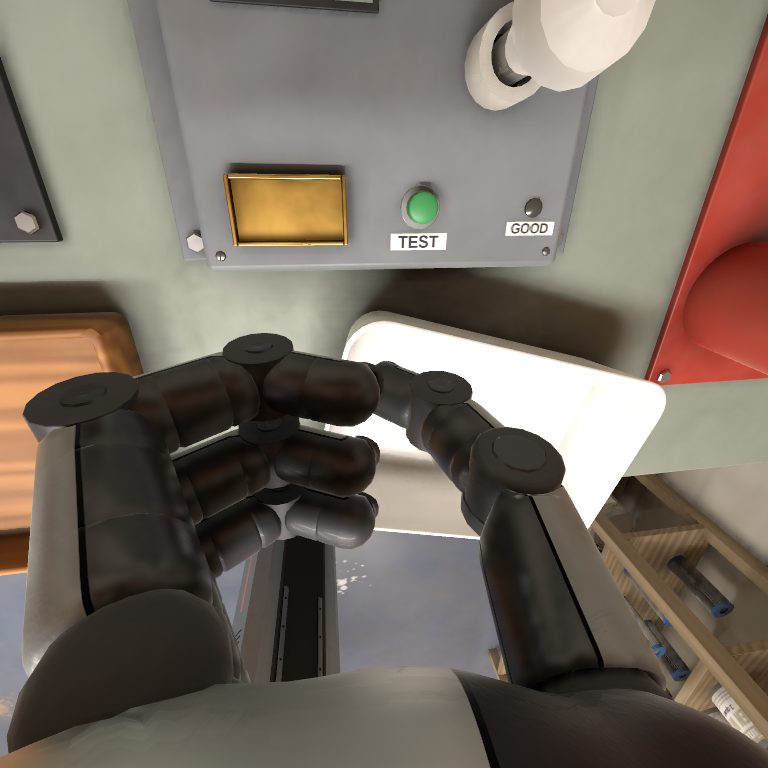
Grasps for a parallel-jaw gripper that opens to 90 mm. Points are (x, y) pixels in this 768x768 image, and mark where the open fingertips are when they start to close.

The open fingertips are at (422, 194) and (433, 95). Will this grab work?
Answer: No

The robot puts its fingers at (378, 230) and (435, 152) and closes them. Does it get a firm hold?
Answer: No

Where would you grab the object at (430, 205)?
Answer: [[416, 238], [423, 174]]

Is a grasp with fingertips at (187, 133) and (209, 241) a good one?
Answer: No

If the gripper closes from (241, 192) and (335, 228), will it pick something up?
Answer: No

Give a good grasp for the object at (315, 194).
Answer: [[285, 156], [294, 260]]

